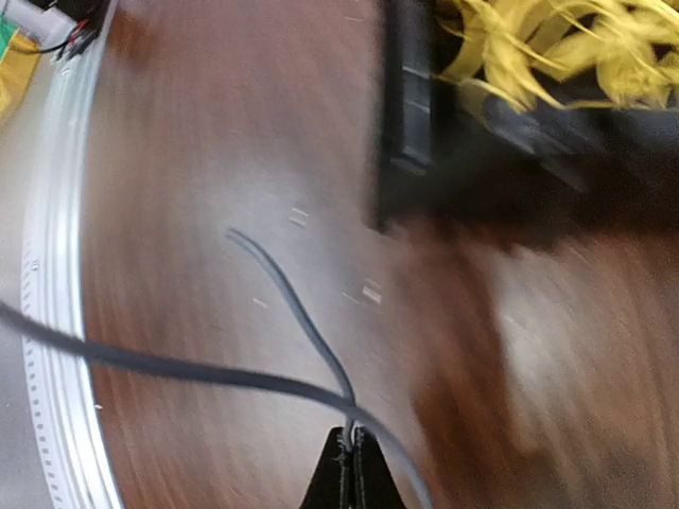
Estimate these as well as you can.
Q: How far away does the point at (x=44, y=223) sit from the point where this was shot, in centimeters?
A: 25.6 centimeters
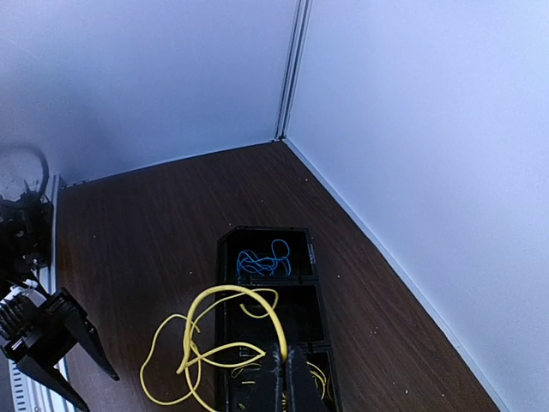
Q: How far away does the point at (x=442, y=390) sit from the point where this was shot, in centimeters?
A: 42.6 centimeters
